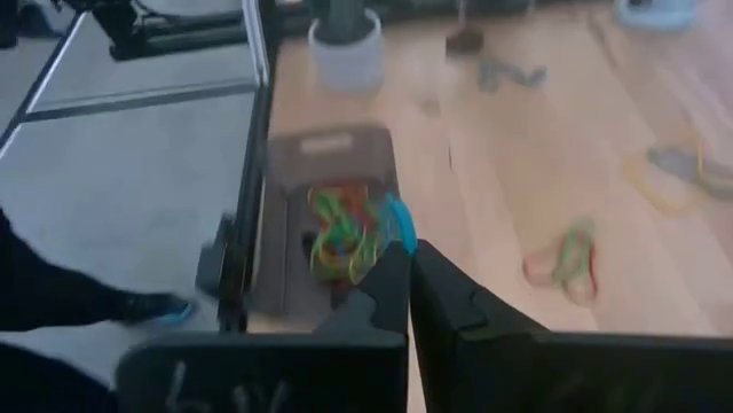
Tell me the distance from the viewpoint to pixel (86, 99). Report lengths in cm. 179.3
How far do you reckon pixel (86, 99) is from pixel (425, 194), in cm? 203.6
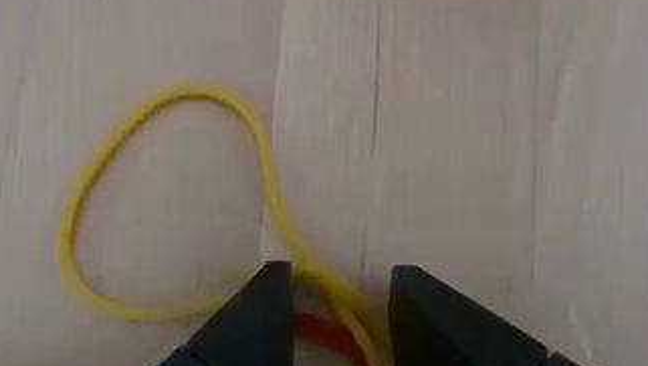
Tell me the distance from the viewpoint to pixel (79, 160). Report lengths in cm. 10.0
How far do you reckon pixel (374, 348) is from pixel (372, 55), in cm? 4.6
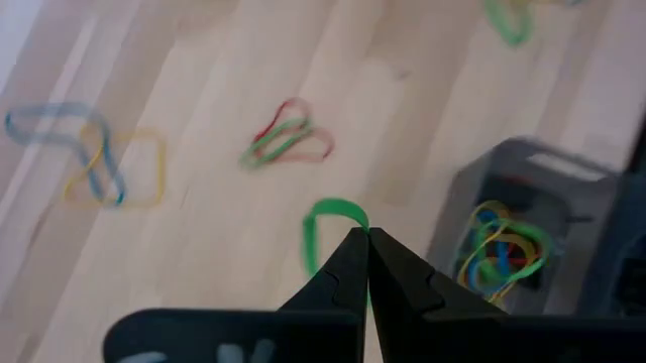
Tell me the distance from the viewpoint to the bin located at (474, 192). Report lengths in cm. 25.0
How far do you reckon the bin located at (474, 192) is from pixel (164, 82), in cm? 30.9
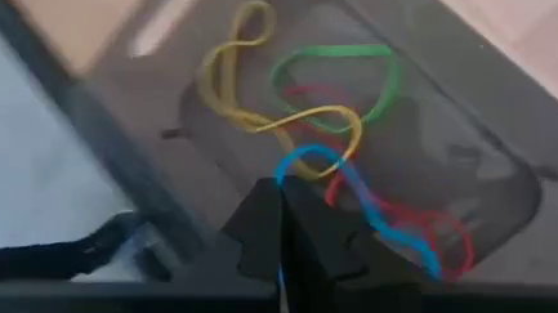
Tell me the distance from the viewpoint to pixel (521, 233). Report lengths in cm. 21.4
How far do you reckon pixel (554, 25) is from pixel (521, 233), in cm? 9.8
